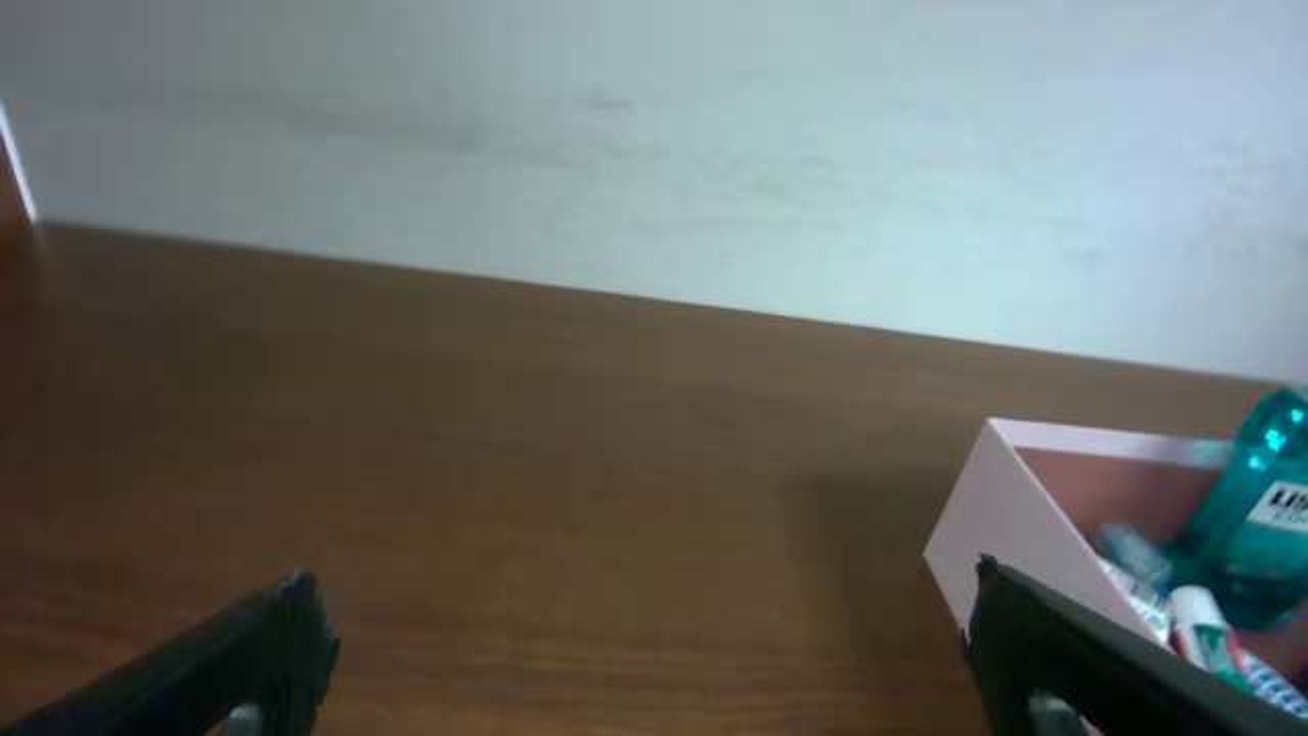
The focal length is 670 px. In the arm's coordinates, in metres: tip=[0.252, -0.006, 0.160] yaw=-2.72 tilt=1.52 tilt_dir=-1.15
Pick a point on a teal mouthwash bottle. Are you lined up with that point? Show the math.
Teal mouthwash bottle: at (1247, 532)
Going straight down, the gripper lands: below the picture
Error right in the picture: about 0.306 m
Error up in the picture: about 0.177 m
Picture right, in the arm's axes = (cos(yaw), sin(yaw)) = (cos(-2.72), sin(-2.72)) = (-0.912, -0.409)
Picture up, in the arm's axes = (-sin(yaw), cos(yaw)) = (0.409, -0.912)
Move = error right * picture right + error up * picture up = 0.306 * (-0.912, -0.409) + 0.177 * (0.409, -0.912) = (-0.207, -0.287) m
New position = tip + move = (0.252, -0.006) + (-0.207, -0.287) = (0.045, -0.293) m
Distance to move = sqrt((-0.207)^2 + (-0.287)^2) = 0.354 m
Lined up (within 0.02 m)? 0.354 >= 0.02, so no
